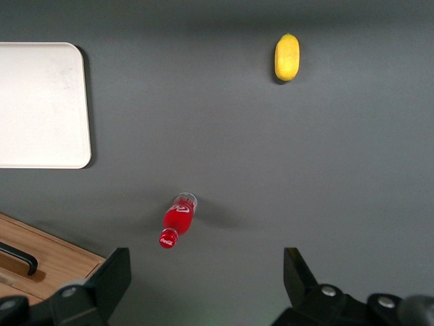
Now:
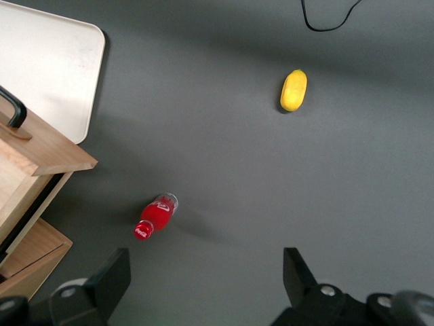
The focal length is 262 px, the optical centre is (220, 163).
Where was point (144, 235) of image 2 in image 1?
[170, 243]
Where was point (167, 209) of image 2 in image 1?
[187, 210]
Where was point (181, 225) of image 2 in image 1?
[205, 221]
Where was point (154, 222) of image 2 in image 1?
[177, 227]
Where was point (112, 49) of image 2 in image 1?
[91, 62]
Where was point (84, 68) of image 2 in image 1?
[70, 89]
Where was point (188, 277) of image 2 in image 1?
[224, 268]
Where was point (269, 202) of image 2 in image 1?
[287, 178]
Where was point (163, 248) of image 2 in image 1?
[193, 246]
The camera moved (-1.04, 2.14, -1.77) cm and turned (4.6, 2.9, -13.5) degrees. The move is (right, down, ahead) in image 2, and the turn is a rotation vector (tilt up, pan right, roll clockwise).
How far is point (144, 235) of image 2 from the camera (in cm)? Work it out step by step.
Same point in image 1: (170, 243)
Lens distortion: small
With the camera's turn undone = (170, 243) rotated by (-4.6, -2.9, 13.5) degrees = (134, 251)
Parallax in y = 251 - 235 = 16 px
Pixels from centre = 251 - 163 = 88 px
Depth = (focal length * move down - pixels from centre * move ahead) / parallax = (262 * 2.14 - 88 * (-1.77)) / 16 = (560.68 - (-155.76)) / 16 = 716.44 / 16 = 44.8 cm
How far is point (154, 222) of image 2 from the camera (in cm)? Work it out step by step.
Same point in image 1: (177, 227)
Lens distortion: small
With the camera's turn undone = (177, 227) rotated by (-4.6, -2.9, 13.5) degrees = (145, 237)
Parallax in y = 237 - 222 = 15 px
Pixels from centre = 237 - 163 = 74 px
Depth = (focal length * move down - pixels from centre * move ahead) / parallax = (262 * 2.14 - 74 * (-1.77)) / 15 = (560.68 - (-130.98)) / 15 = 691.66 / 15 = 46.1 cm
